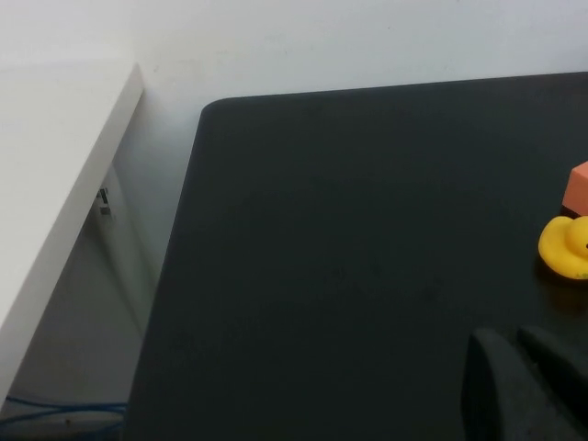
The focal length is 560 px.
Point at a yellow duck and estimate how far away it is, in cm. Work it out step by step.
Position in the image: (566, 246)
Edges: (562, 216), (562, 277)
Apparent size = 277 - 216 = 61 px
Physical size ≈ 5.0 cm
Distance from the camera = focal length × physical size / apparent size = 560 × 5.0 / 61 = 45.9 cm
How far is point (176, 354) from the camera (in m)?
0.40
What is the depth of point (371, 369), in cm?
38.0
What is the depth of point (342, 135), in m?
0.63
